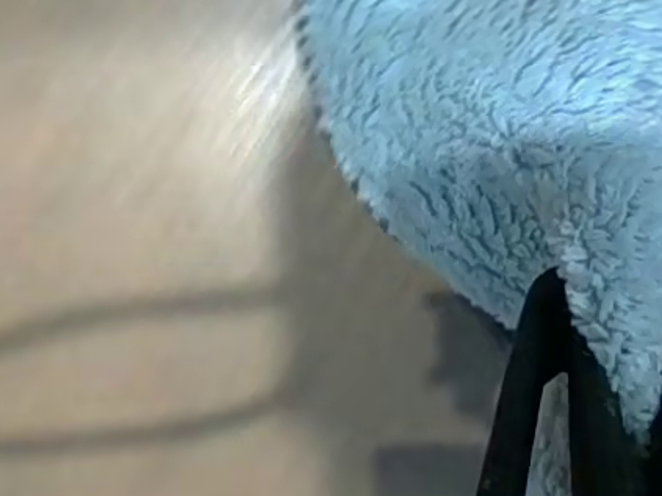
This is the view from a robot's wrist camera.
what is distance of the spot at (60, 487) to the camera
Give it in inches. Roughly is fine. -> 11 in.
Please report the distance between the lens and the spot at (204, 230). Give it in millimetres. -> 260 mm.
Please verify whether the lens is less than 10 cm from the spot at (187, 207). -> No.
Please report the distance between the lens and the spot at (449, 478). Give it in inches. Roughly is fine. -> 11 in.
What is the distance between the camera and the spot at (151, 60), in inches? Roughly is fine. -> 10 in.
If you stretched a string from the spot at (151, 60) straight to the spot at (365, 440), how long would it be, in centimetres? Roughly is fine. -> 11 cm.
